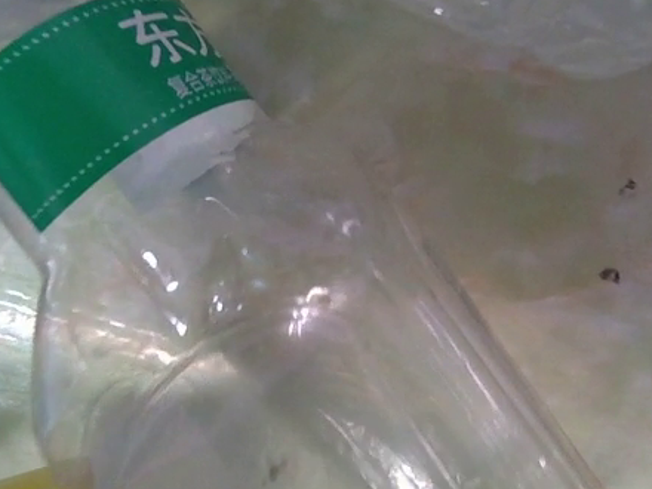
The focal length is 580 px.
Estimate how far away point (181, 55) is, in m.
0.08
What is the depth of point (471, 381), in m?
0.12
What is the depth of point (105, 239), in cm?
7.6
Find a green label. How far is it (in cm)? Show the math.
Position in the image: (116, 71)
Opposite edges: (47, 23), (131, 154)
Apparent span = sqrt((131 - 47)^2 + (154 - 23)^2) = 156 px
Physical span ≈ 1.8 cm
Depth = focal length * physical span / apparent span = 580 * 1.8 / 156 = 6.7 cm
